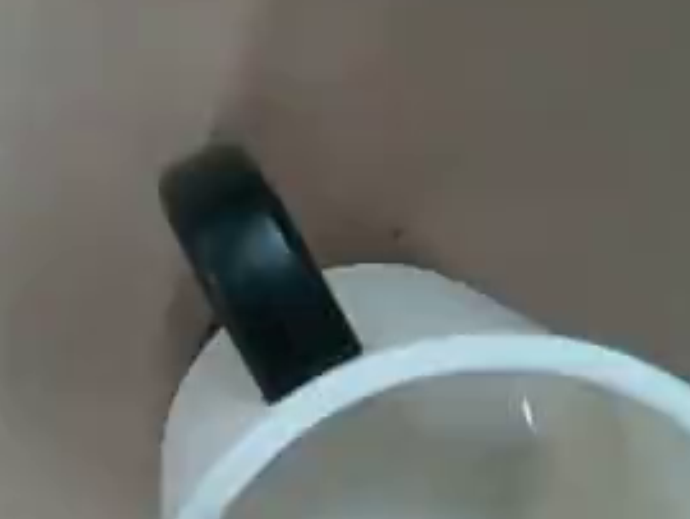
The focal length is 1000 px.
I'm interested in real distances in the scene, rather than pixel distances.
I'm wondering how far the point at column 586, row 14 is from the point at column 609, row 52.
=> About 0.4 inches.
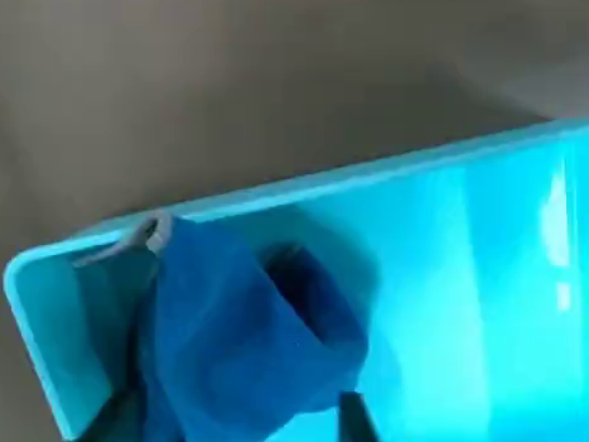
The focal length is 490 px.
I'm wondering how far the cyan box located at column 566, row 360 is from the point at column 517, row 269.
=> About 3.2 inches.
